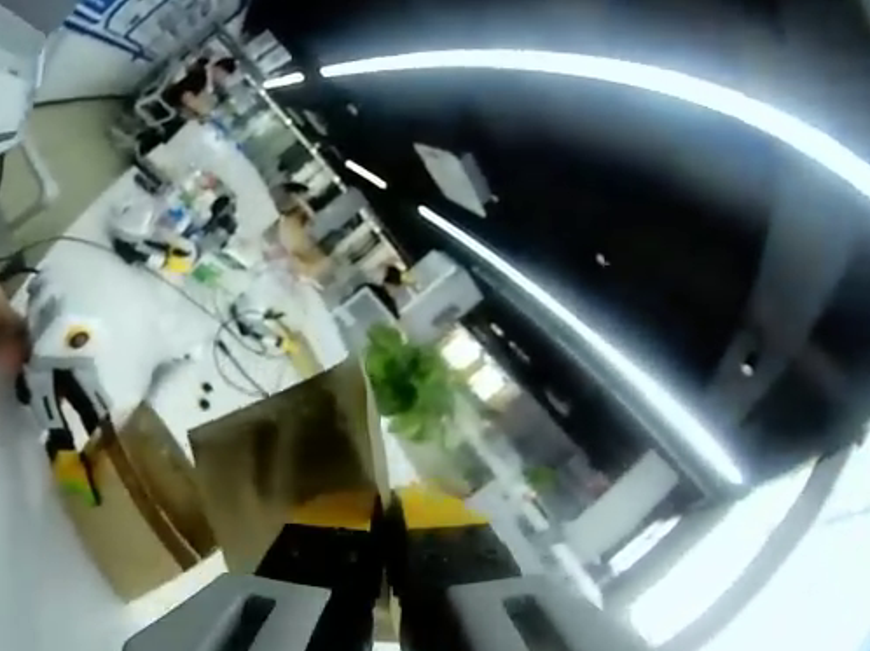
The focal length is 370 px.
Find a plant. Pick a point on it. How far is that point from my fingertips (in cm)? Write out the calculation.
Where the fingertips would meet: pixel (412, 472), depth ≈ 12.8 cm
Plant: pixel (409, 374), depth ≈ 93.1 cm
Ahead = object depth - fingertip depth = 93.1 - 12.8 = 80.3 cm
Right of the fingertips ≈ 6.0 cm
Down from the fingertips ≈ 7.8 cm
Total distance = √(ahead² + right² + down²) = √(80.3² + 6.0² + 7.8²) = 80.9 cm
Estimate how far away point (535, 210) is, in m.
3.509
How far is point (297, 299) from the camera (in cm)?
152.1
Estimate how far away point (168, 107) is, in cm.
274.4
